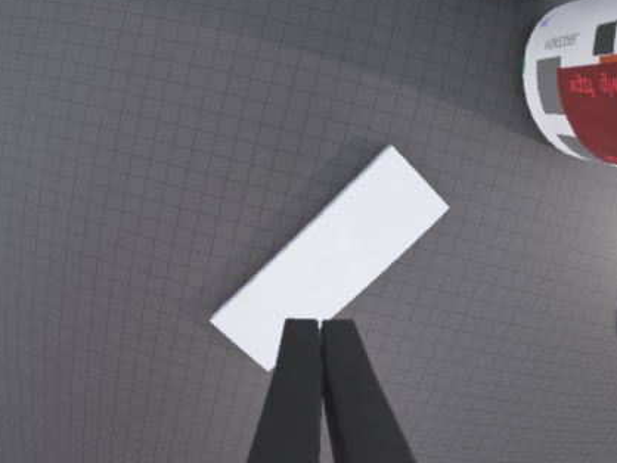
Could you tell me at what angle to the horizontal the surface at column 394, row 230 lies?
0 deg
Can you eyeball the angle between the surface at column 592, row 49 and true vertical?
0 deg
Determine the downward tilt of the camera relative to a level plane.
75 deg
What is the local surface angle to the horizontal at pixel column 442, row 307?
0 deg
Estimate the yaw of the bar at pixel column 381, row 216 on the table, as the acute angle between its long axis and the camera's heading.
47 deg
